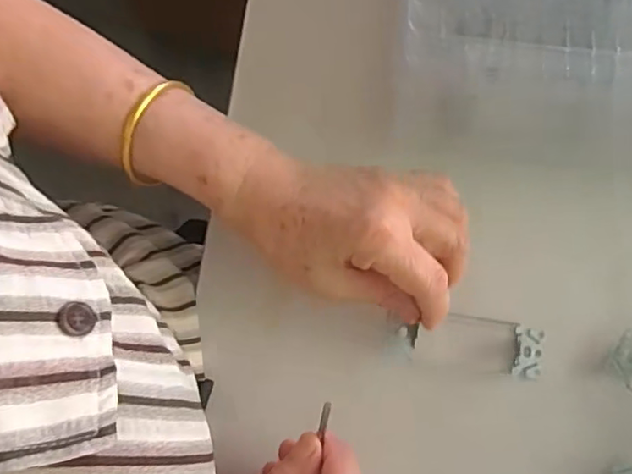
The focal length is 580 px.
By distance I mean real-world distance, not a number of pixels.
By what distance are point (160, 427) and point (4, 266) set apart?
0.264 feet

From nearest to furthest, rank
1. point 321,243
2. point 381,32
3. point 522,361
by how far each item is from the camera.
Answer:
point 321,243
point 522,361
point 381,32

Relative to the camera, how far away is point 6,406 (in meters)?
0.192

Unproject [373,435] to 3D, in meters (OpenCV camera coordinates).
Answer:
(0.038, 0.128, 0.363)

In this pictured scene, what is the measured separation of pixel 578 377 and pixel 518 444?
0.059 meters

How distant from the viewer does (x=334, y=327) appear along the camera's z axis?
38.7 centimetres

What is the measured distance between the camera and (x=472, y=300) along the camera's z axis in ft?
1.235

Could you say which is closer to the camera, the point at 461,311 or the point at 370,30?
the point at 461,311

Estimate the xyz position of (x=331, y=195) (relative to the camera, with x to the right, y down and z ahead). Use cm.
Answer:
(1.0, -2.3, 32.1)

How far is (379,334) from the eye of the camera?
14.93 inches

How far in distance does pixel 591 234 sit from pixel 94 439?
0.320 m

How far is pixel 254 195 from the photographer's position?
0.329 metres

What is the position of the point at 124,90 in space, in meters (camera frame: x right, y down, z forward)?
(-0.105, -0.081, 0.348)

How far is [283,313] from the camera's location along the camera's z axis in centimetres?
39.2

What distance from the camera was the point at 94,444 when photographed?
20.0 cm

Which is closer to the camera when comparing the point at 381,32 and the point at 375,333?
the point at 375,333

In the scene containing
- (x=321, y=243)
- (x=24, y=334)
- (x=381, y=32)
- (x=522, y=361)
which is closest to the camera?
(x=24, y=334)

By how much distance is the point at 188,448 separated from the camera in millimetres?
240

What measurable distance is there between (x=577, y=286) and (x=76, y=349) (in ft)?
0.989

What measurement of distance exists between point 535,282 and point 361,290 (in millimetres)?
126

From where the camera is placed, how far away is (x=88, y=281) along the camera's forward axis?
0.235m

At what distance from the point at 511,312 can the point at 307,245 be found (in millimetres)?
153
